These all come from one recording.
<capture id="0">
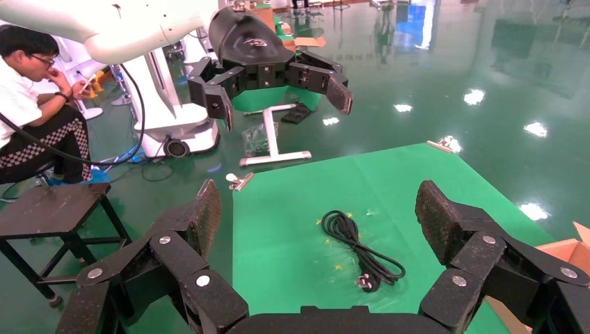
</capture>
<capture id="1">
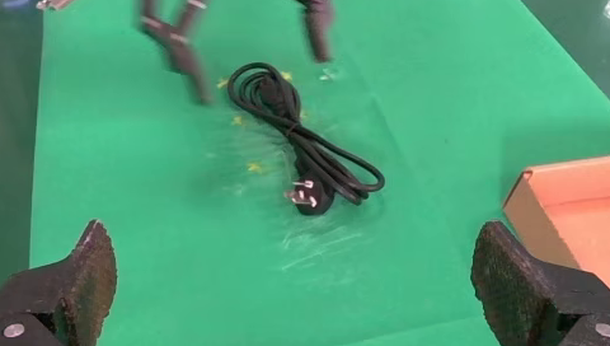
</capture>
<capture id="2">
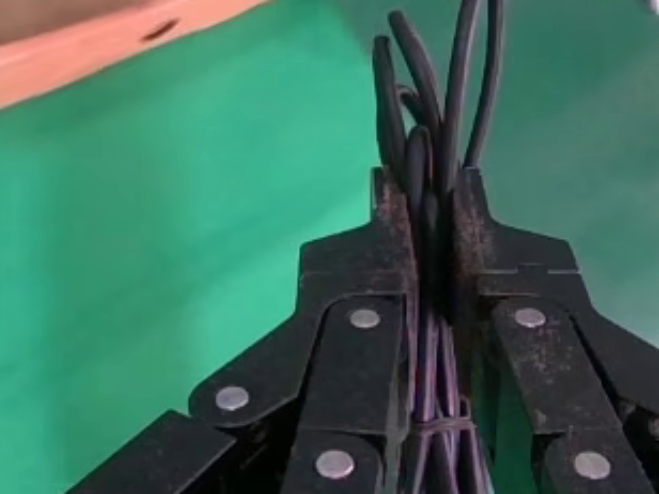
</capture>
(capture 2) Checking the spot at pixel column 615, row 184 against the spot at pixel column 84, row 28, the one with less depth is the spot at pixel column 84, row 28.
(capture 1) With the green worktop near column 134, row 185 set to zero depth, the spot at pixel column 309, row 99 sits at 0.10 m.
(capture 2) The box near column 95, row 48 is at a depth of 0.39 m.
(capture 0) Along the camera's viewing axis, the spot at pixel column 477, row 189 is 0.67 m out.
